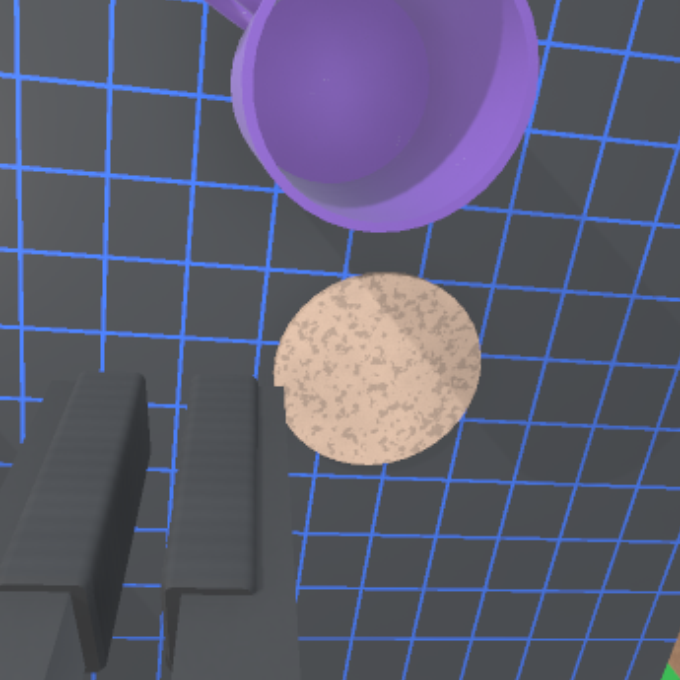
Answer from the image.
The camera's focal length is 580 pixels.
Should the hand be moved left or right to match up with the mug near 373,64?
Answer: Right.
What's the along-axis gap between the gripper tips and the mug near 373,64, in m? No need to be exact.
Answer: Approx. 0.18 m.
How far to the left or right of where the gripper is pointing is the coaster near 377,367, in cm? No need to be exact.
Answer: 7 cm right.
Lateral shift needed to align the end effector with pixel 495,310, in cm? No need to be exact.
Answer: 12 cm right.
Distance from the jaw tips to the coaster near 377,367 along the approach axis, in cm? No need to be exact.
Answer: Approx. 15 cm.
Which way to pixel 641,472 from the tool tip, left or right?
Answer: Right.
